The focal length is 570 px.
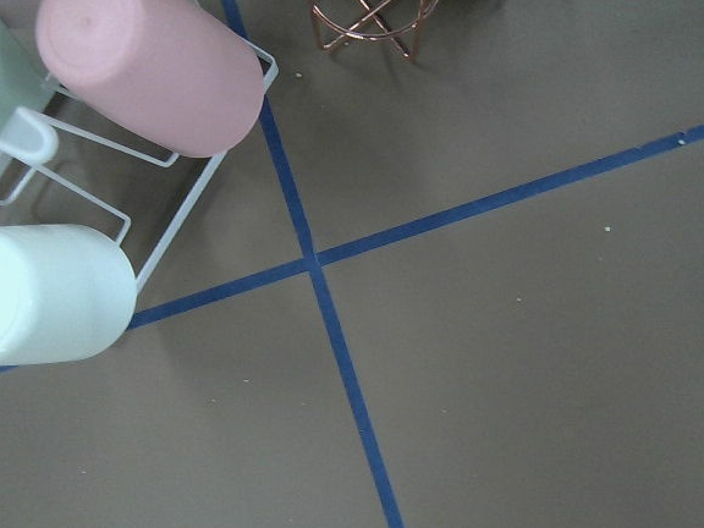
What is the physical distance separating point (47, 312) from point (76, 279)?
0.077ft

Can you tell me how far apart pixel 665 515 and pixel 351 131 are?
33.5 centimetres

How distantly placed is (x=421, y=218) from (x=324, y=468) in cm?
18.2

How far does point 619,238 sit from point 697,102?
0.355 ft

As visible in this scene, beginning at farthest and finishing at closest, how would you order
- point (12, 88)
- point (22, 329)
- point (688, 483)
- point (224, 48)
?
point (688, 483), point (12, 88), point (224, 48), point (22, 329)

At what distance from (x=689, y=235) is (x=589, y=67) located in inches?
5.21

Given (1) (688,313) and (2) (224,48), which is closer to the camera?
(2) (224,48)

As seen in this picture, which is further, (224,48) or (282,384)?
(282,384)

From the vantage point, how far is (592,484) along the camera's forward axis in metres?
0.379

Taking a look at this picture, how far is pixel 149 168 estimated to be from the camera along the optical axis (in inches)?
15.42

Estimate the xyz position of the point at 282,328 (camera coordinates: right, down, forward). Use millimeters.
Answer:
(-47, 44, 387)

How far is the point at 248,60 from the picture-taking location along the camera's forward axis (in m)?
0.312

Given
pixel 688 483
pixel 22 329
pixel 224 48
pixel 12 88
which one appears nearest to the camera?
pixel 22 329

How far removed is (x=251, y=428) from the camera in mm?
384

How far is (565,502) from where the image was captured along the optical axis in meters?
0.379

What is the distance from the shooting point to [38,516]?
0.384 m

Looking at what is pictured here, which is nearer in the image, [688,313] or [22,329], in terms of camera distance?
[22,329]

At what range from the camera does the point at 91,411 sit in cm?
38.7

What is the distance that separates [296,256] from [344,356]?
0.076 meters

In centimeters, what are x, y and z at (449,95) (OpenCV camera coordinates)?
(6.7, -11.5, 39.2)

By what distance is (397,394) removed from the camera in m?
0.384

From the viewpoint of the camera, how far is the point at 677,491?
0.378m

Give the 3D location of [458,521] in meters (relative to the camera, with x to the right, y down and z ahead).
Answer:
(0.072, 0.173, 0.379)
